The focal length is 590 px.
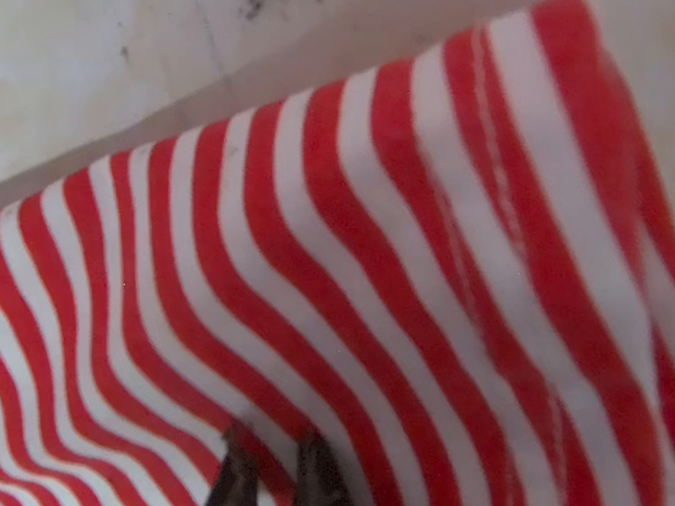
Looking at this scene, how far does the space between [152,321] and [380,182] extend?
0.04m

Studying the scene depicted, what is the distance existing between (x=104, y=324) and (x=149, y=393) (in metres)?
0.01

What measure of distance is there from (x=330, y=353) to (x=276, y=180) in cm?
2.6

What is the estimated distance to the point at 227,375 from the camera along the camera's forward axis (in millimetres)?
95

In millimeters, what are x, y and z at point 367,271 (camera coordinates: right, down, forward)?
(4, 2, 85)

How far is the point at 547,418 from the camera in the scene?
0.296 ft

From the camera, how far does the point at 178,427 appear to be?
0.10 m

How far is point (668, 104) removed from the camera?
76 mm

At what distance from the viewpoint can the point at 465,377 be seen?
9.0cm

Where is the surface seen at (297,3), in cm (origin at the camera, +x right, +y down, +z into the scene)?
(-0.6, -3.4, 8.0)

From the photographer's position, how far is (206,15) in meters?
0.08

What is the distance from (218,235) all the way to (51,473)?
59mm

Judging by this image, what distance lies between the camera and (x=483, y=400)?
0.297 feet

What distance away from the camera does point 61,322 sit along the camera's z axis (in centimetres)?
10.0

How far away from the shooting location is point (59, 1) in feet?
0.28

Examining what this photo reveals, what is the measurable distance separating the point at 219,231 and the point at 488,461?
1.97 inches

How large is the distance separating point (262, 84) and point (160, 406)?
0.05m

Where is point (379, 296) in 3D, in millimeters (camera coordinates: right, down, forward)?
(5, 5, 86)
